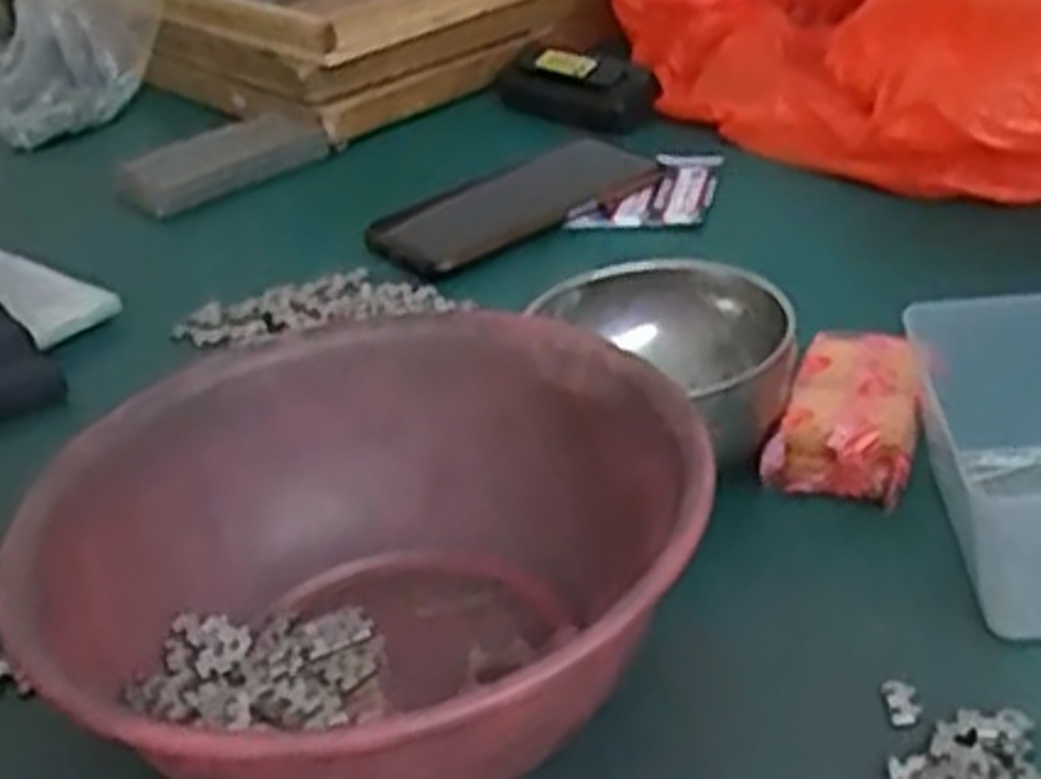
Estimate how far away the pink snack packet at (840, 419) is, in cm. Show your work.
Edges: (840, 332), (840, 498)
Physical span ≈ 6.6 cm
Apparent span = 498 - 332 = 166 px
Focal length ≈ 1470 px
Depth = focal length · physical span / apparent span = 1470 · 6.6 / 166 = 58.4 cm
